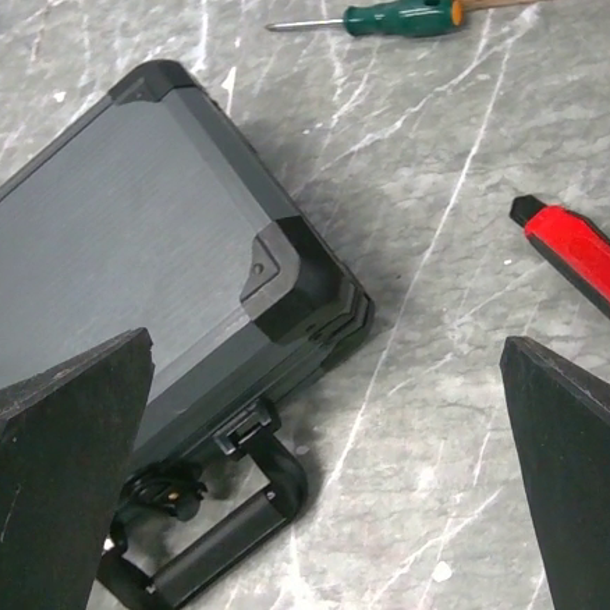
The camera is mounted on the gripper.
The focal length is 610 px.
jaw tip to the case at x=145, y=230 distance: 221 millimeters
